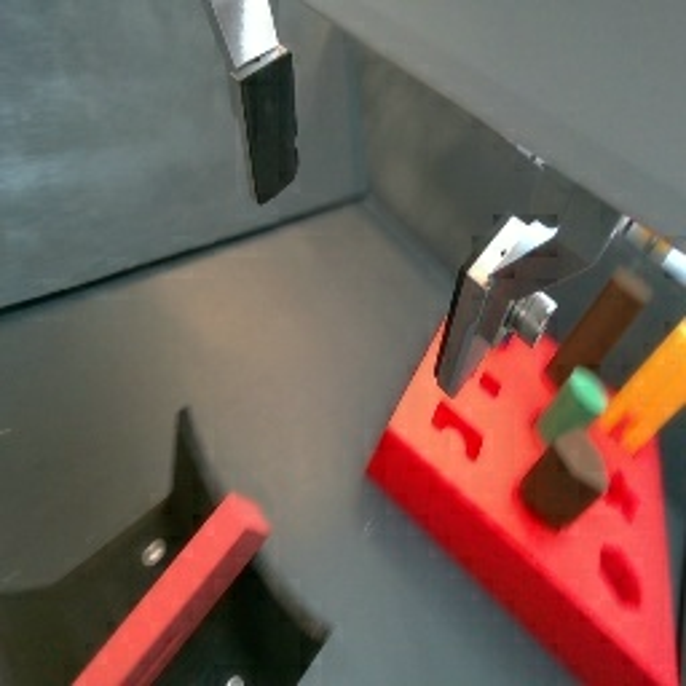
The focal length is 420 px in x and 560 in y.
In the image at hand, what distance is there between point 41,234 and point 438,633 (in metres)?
0.376

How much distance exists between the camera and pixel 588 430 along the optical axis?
0.403 metres

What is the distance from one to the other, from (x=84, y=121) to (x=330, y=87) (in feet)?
1.064

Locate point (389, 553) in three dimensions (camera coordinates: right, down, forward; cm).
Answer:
(4.1, 11.9, 31.5)

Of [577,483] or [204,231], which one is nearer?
[577,483]

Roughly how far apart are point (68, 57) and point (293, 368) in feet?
0.890

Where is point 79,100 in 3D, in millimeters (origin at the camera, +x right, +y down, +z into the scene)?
(-216, -153, 349)

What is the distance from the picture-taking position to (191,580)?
0.595 ft

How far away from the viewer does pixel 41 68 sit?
1.086 ft

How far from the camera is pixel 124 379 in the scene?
318mm

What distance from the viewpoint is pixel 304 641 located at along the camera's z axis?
0.205m

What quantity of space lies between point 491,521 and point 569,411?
4.12 inches

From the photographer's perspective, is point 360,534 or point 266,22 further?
point 360,534

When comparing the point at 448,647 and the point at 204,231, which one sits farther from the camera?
the point at 204,231

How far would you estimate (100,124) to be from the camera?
35.9cm

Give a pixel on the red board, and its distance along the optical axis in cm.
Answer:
(510, 510), 30.9 cm

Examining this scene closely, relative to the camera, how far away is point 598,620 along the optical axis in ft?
0.928

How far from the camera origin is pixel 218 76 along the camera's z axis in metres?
0.445
